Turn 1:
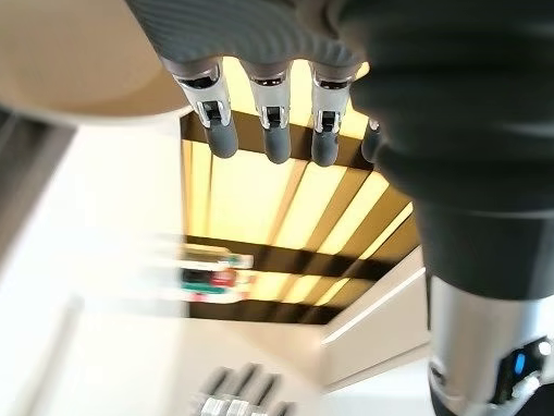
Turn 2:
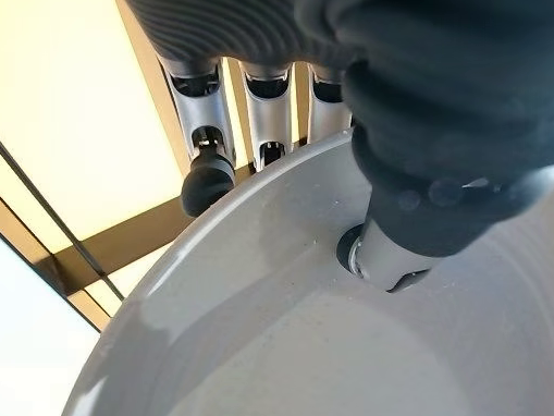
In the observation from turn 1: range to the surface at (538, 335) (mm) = 68
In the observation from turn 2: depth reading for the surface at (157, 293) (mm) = 89
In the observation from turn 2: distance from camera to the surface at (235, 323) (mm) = 115
